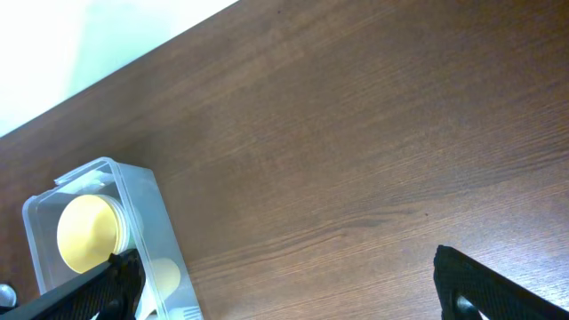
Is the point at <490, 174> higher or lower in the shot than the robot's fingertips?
In the shot, the point at <490, 174> appears higher than the robot's fingertips.
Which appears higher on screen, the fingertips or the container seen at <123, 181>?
In the 2D image, the container seen at <123, 181> appears higher than the fingertips.
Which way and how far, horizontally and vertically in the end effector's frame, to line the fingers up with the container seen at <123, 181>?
It's 23.0 cm left and 13.0 cm down.
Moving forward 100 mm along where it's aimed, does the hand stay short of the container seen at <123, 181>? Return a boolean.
true
